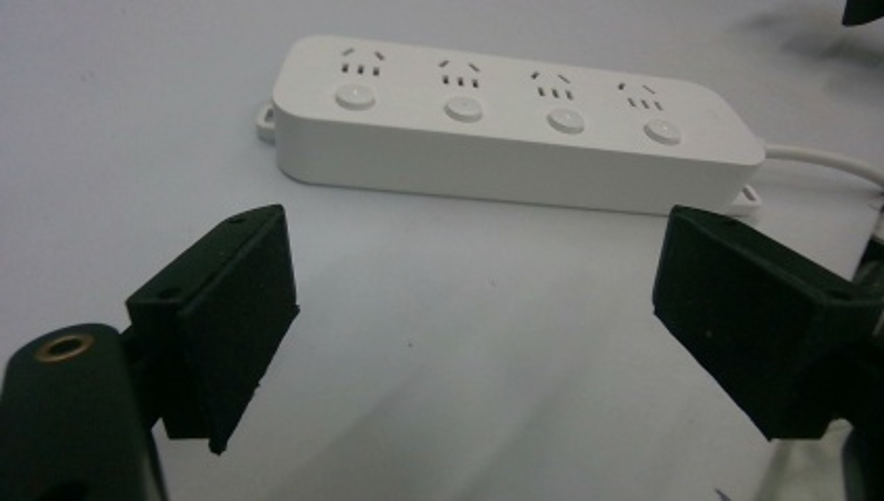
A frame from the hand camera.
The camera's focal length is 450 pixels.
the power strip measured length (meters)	0.20
